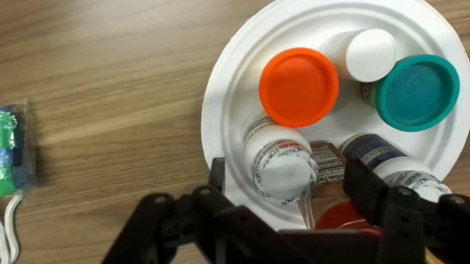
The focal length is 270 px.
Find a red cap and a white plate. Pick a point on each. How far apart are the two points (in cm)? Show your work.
Red cap: at (299, 83), depth ~ 17.3 cm
White plate: at (296, 23), depth ~ 20.1 cm
Offset in the image plane ~ 5.0 cm
Depth offset = 20.1 - 17.3 = 2.8 cm
Straight-line distance = sqrt(offset in the image plane**2 + depth offset**2) = sqrt(5.0**2 + 2.8**2) = 5.7 cm
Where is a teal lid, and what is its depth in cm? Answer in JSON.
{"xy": [416, 94], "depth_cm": 18.0}
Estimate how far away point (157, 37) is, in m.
0.213
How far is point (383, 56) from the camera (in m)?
0.166
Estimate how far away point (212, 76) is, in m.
0.207
